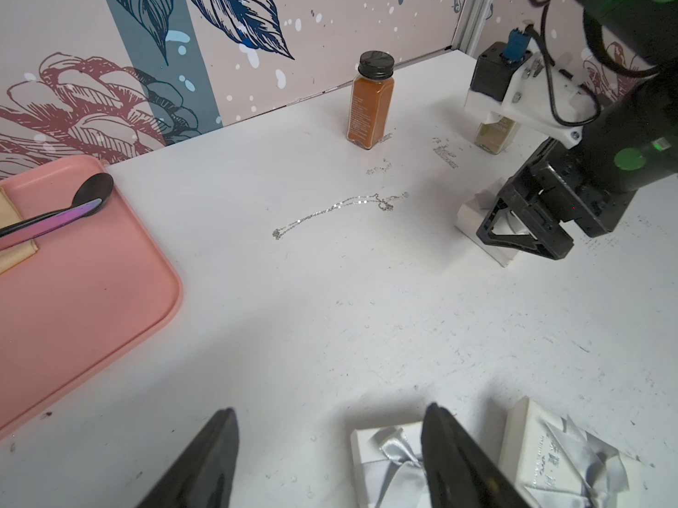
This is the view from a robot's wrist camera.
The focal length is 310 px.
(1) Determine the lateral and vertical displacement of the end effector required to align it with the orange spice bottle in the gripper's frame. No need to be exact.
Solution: 51 mm to the right, 59 mm up
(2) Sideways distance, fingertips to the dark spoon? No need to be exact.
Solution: 308 mm to the left
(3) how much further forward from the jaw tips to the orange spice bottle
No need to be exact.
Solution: about 364 mm
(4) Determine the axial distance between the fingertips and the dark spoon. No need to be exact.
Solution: about 234 mm
